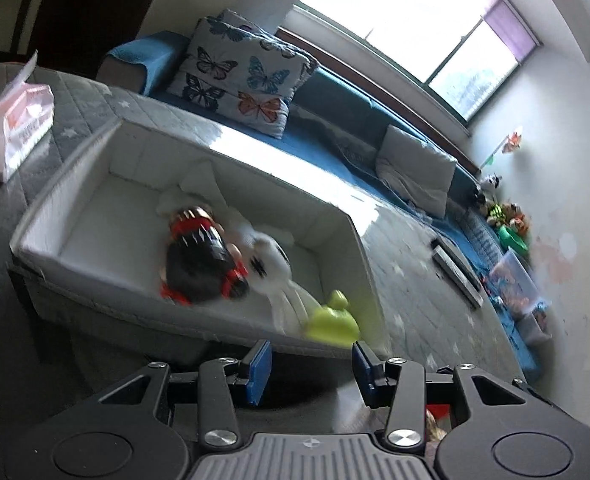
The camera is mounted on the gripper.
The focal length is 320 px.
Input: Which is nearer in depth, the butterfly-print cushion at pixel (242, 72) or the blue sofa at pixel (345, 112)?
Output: The butterfly-print cushion.
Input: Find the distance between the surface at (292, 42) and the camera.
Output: About 1.85 metres.
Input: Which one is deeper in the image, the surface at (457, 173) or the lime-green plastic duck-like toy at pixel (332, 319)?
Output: The surface at (457, 173).
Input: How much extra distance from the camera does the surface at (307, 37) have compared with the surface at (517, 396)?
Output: About 1.97 metres.
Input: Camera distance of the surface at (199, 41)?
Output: About 1.26 metres.
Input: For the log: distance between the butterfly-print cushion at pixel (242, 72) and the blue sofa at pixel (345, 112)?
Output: About 0.71 metres.
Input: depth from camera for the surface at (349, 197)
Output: About 0.58 metres.
